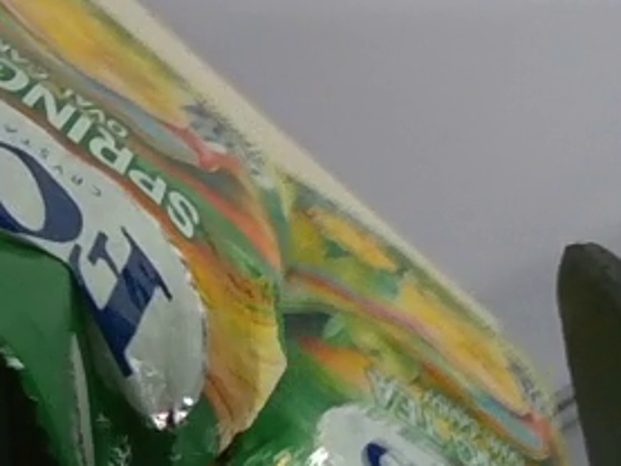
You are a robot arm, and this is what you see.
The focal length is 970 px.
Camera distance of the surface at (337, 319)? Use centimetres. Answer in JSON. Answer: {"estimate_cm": 24.2}
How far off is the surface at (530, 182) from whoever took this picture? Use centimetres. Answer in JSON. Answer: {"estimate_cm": 70.7}
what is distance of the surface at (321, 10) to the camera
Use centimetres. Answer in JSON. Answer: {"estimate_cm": 51.1}
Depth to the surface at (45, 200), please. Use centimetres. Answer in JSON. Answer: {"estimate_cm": 12.5}
